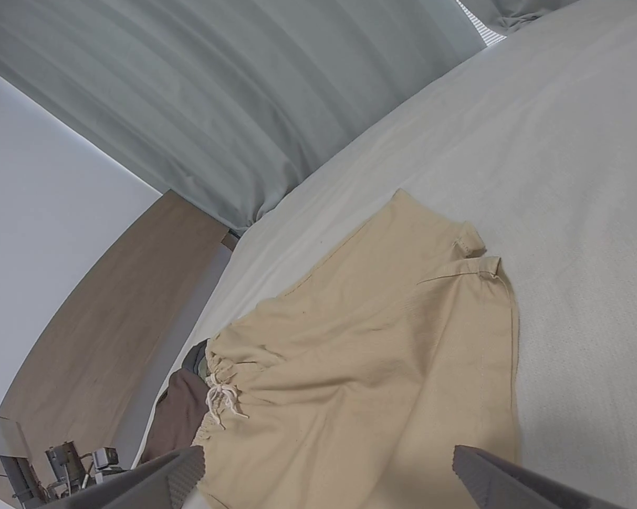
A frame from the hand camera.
Prompt: The point at (126,443) vs the point at (105,150): is the first one farther from the camera? Return a boolean.
Response: False

Prompt: Which lies at the greater depth: the point at (262,355) or the point at (159,193)?
Response: The point at (159,193)

Prompt: How far away from the viewer does the point at (398,277) sit?
Response: 30.1 centimeters

Prompt: Give me the depth of the point at (510,173).
Response: 27.4 centimeters

Prompt: Depth estimate for the point at (132,423), please.
Response: 70.1 centimeters

